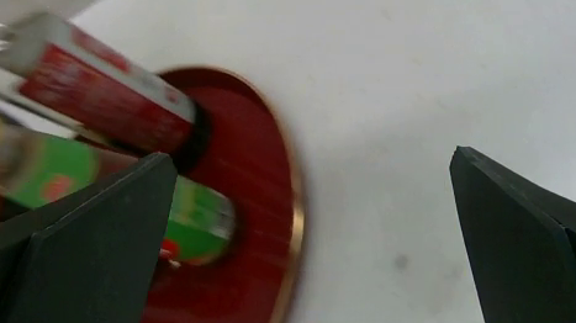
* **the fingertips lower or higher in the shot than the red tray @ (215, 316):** Higher.
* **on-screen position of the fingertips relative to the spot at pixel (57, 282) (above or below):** Above.
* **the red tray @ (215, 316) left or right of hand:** Left.
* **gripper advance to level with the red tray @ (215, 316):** 1.8 centimeters.
